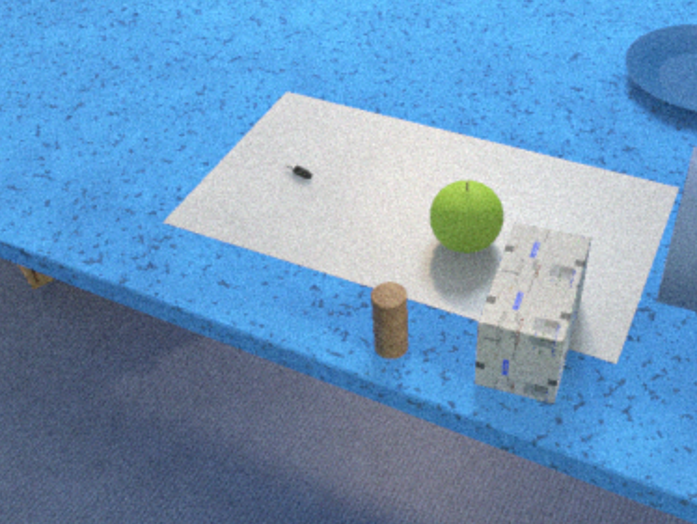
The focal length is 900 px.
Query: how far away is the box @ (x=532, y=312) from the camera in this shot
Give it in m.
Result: About 0.703 metres.
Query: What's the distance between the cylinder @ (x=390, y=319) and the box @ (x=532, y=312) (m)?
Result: Around 0.118 metres.
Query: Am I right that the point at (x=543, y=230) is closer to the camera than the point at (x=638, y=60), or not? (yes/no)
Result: yes
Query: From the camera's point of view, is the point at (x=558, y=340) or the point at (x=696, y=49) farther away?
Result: The point at (x=696, y=49) is farther.
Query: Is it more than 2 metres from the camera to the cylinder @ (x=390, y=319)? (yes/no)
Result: no
